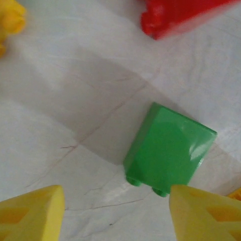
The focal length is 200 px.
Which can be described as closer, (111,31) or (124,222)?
(111,31)

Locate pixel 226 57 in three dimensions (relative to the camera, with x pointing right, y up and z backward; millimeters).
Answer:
(54, 32, -102)

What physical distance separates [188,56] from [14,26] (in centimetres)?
8.3

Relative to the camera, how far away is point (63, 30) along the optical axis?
94mm

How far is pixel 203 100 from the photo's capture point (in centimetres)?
10.6

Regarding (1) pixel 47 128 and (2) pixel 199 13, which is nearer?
(2) pixel 199 13

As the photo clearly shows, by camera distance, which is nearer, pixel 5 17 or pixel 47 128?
pixel 5 17

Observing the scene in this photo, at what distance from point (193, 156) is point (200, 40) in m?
0.06

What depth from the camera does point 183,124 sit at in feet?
0.30

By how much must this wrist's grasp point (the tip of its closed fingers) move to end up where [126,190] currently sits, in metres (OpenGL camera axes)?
(0.005, -0.005, -0.022)

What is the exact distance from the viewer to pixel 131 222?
12.0 cm

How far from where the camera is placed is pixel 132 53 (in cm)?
9.8

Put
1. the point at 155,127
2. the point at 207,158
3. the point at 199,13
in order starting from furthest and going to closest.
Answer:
1. the point at 207,158
2. the point at 155,127
3. the point at 199,13

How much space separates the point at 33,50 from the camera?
0.10 meters

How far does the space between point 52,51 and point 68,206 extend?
3.43 inches

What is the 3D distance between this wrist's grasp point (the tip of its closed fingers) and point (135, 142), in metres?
0.03

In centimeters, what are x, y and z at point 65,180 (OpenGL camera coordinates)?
(-3.1, -3.5, -11.1)

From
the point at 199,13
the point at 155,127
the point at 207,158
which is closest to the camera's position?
the point at 199,13

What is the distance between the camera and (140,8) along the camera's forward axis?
0.09 m

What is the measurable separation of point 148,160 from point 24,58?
0.08 m

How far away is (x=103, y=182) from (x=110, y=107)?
4.4cm

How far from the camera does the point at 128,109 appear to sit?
10.4 centimetres

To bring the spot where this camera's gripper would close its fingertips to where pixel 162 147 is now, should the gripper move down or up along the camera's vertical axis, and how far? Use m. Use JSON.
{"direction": "up", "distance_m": 0.023}

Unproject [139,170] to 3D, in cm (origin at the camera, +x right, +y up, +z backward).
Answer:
(1.0, -2.5, -9.8)

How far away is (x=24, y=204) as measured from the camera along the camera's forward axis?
0.228 ft

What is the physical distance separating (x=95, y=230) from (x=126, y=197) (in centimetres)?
3.0

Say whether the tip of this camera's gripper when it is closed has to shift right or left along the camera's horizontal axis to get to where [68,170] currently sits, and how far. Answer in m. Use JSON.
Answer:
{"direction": "left", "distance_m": 0.028}
